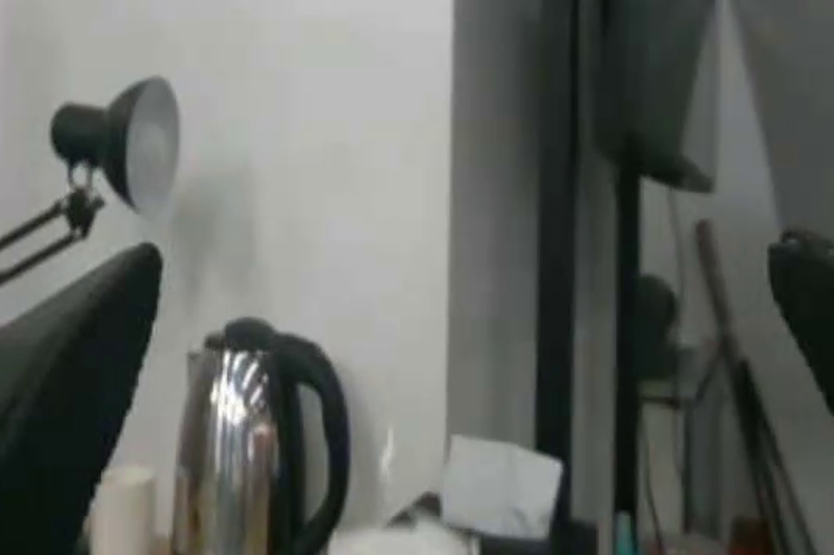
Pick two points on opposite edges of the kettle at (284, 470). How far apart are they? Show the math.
Actual size ≈ 19.6 cm
Endpoints: (176, 462), (348, 475)
Size in pixels = √((348 − 176)² + (475 − 462)²) = 172 px
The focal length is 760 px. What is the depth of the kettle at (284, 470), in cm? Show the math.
Distance from the camera = focal length × actual size / size in pixels = 760 × 19.6 / 172 = 86.6 cm
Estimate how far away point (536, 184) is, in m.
1.120
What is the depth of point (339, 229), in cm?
94.5
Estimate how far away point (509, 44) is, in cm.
104.4
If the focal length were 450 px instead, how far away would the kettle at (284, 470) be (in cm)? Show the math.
Distance from the camera = focal length × actual size / size in pixels = 450 × 19.6 / 172 = 51.3 cm
